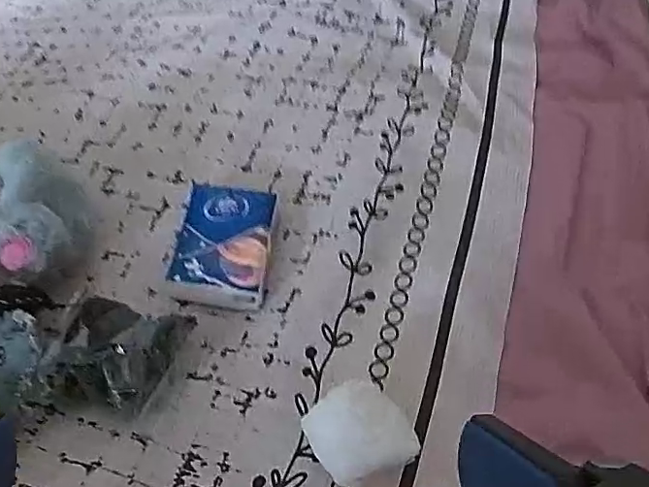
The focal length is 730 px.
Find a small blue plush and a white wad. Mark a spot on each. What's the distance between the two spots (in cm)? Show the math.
Small blue plush: at (3, 347), depth ≈ 36.2 cm
White wad: at (358, 430), depth ≈ 32.2 cm
Difference in the image plane ≈ 18.0 cm
Depth difference = 36.2 - 32.2 = 4.0 cm
Straight-line distance = √(difference in the image plane² + depth difference²) = √(18.0² + 4.0²) = 18.4 cm
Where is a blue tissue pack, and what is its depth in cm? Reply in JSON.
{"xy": [222, 256], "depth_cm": 40.9}
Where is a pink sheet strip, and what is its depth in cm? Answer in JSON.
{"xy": [594, 186], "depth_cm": 40.7}
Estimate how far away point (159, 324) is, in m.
0.377
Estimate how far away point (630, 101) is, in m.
0.438
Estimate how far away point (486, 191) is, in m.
0.441
